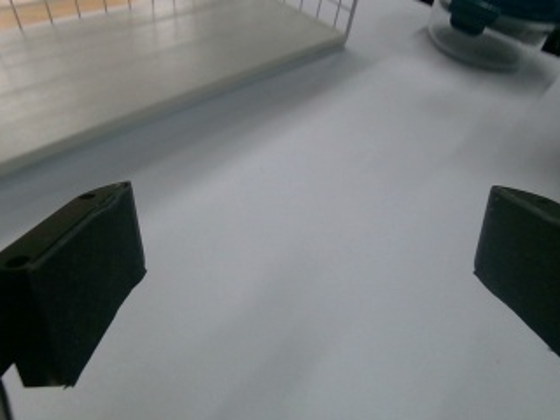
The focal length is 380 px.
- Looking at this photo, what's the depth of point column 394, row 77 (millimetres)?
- ~385 millimetres
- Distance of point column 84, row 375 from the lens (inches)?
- ~6.4 inches
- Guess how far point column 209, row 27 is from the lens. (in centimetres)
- ~37.4 centimetres
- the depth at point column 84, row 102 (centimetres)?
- ~26.9 centimetres
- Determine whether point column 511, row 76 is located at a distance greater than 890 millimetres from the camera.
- no
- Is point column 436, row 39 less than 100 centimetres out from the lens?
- yes
